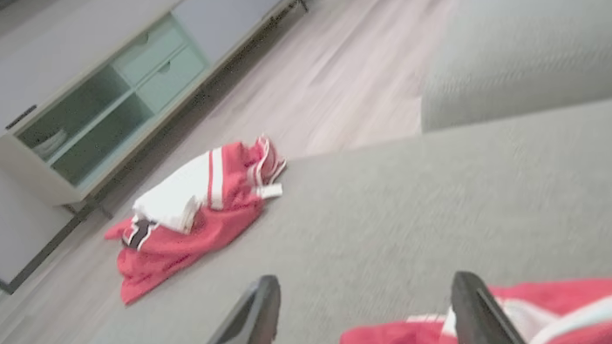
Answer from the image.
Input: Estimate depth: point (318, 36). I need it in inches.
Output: 98.6 inches from the camera.
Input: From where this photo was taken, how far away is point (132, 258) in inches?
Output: Its depth is about 17.0 inches.
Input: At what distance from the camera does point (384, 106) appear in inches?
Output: Its depth is about 54.2 inches.
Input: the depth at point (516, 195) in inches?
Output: It's roughly 9.6 inches from the lens.
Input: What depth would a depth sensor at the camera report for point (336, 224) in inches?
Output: It's roughly 13.0 inches from the lens.
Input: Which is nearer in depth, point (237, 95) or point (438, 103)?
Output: point (438, 103)
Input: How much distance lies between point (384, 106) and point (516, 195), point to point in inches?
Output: Around 45.7 inches.
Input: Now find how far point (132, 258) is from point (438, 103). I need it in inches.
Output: About 15.0 inches.
